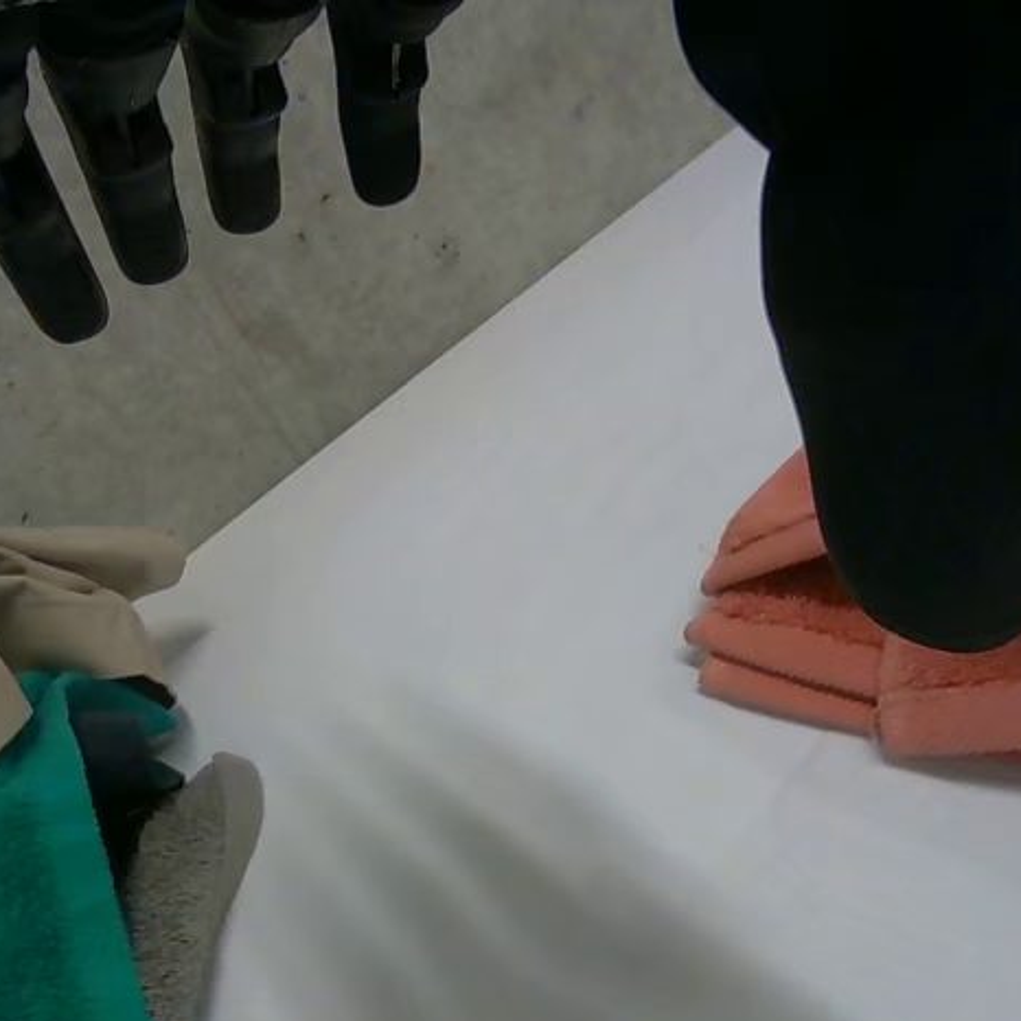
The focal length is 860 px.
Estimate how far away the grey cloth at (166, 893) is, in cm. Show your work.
True size ≈ 3.6 cm
Edge pixels: (126, 881), (226, 911)
Size in the image = √((226 − 126)² + (911 − 881)²) = 104 px
Distance from the camera = focal length × true size / size in the image = 860 × 3.6 / 104 = 29.8 cm
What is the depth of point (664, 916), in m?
0.22
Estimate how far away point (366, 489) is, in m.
0.59
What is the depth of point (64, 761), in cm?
27.0
